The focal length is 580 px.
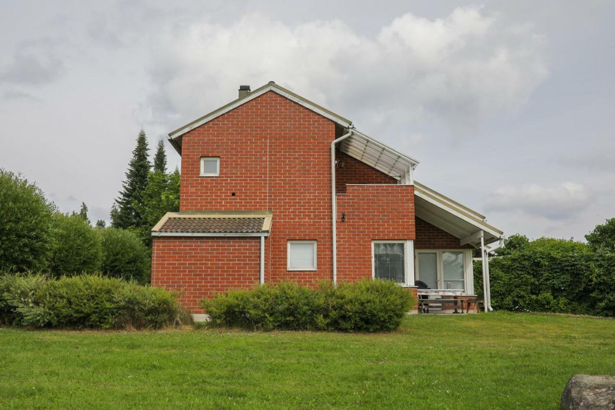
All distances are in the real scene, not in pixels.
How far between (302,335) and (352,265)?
644 cm

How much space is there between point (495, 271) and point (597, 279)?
3.60m

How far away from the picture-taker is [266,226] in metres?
17.3

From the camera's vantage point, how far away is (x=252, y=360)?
993 cm

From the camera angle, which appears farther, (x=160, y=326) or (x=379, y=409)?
(x=160, y=326)

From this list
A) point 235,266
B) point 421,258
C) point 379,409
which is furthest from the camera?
point 421,258

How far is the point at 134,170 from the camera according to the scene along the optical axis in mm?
57969

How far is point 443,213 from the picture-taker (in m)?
20.5

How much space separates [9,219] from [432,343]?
1329 centimetres

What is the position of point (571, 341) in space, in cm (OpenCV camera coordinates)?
(601, 310, 1310)

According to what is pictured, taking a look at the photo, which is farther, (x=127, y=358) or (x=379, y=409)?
(x=127, y=358)

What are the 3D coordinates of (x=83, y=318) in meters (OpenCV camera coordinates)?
(-5.41, 2.74, 13.89)

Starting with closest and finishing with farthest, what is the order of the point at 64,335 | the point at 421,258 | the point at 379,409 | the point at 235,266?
the point at 379,409
the point at 64,335
the point at 235,266
the point at 421,258

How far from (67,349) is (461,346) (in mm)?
7756

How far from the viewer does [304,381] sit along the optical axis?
28.2 feet

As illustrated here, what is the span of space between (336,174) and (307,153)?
2.27 metres

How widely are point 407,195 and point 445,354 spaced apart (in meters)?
9.13

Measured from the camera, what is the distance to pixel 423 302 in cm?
1964

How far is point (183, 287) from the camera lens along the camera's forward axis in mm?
16703

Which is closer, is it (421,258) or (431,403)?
(431,403)

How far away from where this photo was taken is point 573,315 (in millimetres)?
20266

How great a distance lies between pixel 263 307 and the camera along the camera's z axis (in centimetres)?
1384

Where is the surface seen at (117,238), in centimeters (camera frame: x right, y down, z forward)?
(-1081, 189, 3272)
